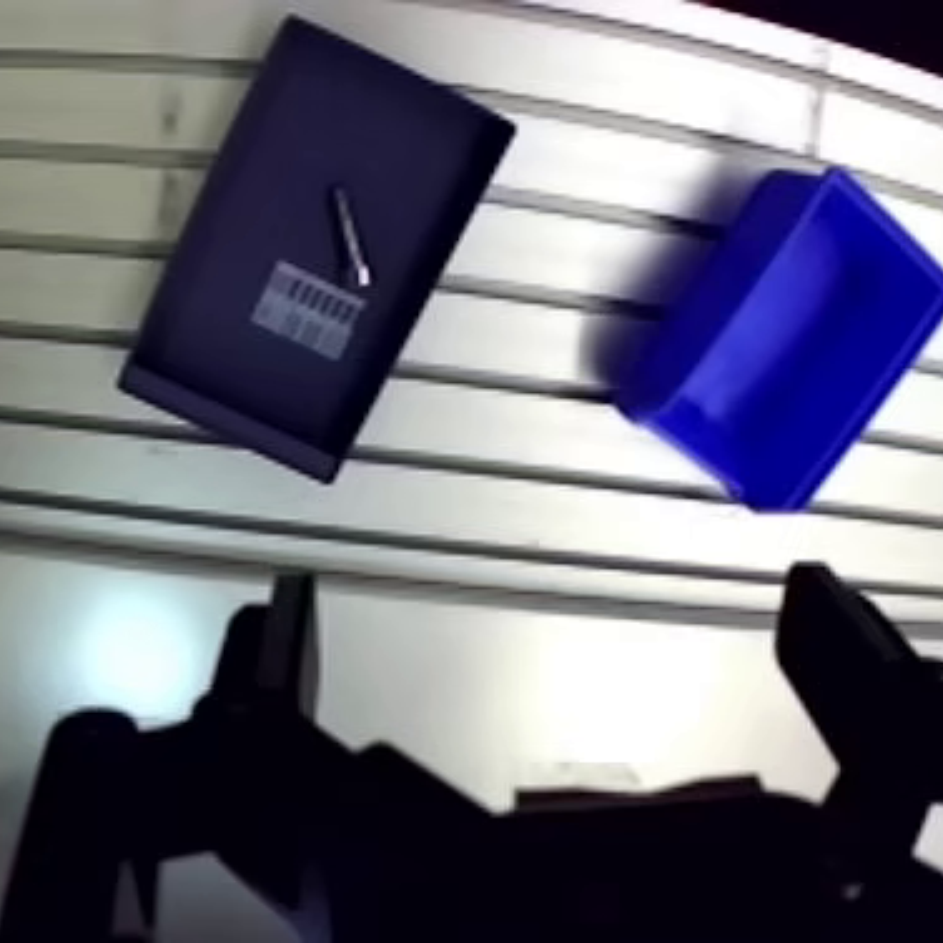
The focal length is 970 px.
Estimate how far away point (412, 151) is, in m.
0.469
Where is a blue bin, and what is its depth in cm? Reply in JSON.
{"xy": [803, 314], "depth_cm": 50.8}
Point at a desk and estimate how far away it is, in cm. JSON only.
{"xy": [580, 527], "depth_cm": 55.2}
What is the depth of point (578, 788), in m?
0.607
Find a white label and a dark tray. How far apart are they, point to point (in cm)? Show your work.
White label: at (312, 314), depth ≈ 49.7 cm
Dark tray: at (405, 154), depth ≈ 46.9 cm
Gap in the image plane ≈ 9.2 cm
Depth gap = 49.7 − 46.9 = 2.8 cm
Total distance = √(gap in the image plane² + depth gap²) = √(9.2² + 2.8²) = 9.6 cm
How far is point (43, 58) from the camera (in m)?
0.455
